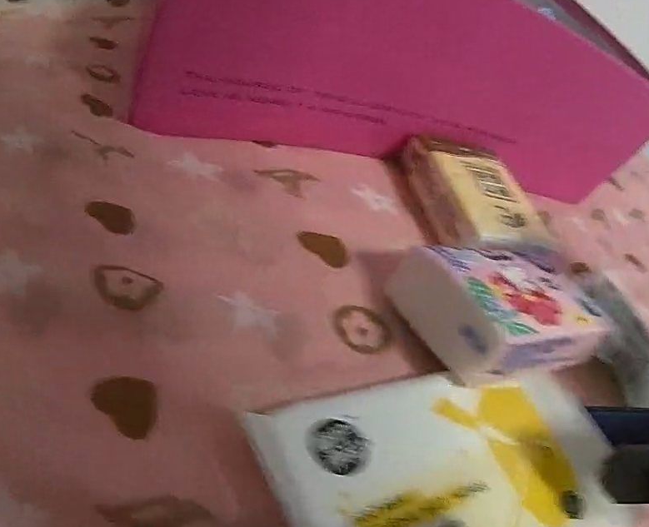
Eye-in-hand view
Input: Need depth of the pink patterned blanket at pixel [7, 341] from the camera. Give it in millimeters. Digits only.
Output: 126
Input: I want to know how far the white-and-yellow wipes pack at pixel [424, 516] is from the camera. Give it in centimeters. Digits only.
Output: 12.2
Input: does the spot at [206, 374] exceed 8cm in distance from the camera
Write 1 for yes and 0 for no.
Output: 1
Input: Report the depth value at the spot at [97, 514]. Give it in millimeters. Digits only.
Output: 104
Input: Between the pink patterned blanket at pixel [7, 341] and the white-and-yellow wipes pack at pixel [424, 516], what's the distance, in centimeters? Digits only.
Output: 12.8
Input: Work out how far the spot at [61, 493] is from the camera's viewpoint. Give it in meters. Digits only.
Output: 0.104
